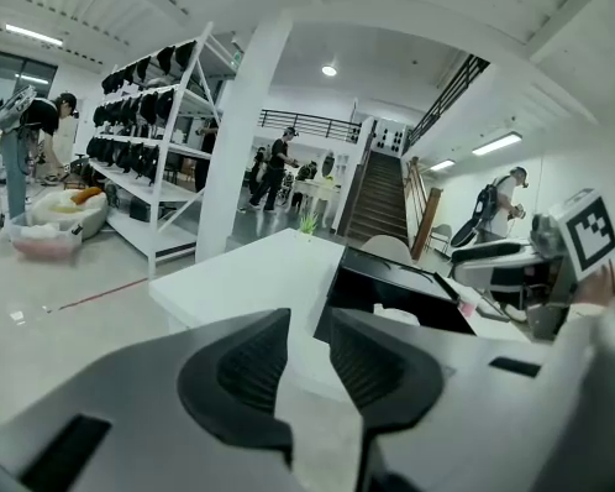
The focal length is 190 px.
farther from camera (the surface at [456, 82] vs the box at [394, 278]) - the surface at [456, 82]
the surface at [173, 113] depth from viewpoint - 931 mm
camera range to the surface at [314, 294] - 366 mm
